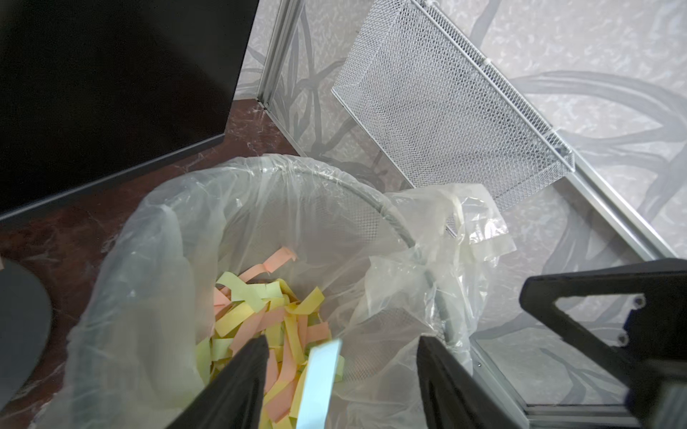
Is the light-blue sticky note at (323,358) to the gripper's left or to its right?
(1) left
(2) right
1
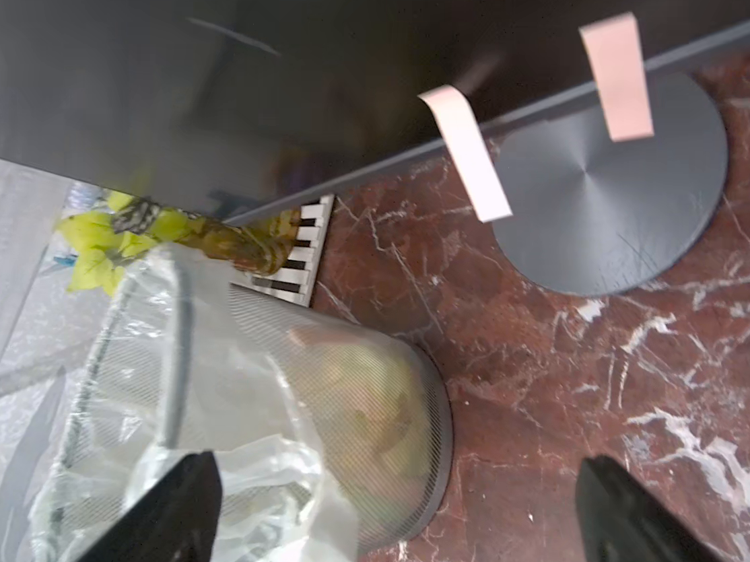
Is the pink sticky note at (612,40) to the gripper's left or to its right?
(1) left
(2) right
2
